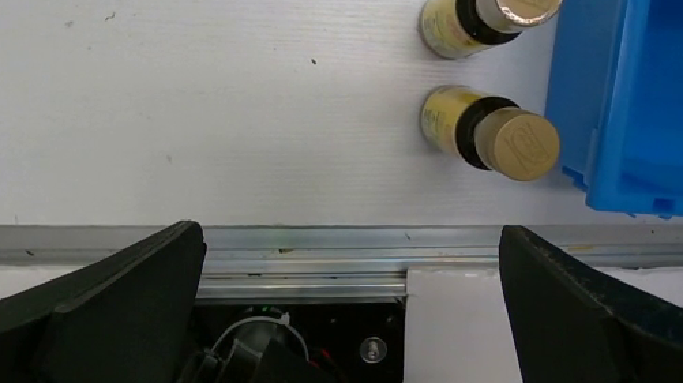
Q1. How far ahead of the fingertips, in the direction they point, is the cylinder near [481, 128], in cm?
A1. 8.0

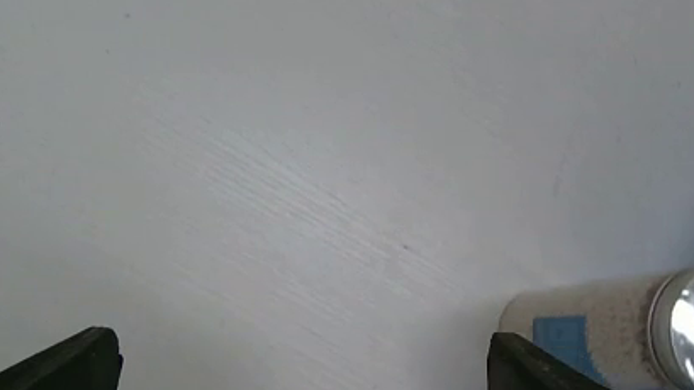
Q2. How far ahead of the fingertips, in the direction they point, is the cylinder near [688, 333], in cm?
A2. 7.2

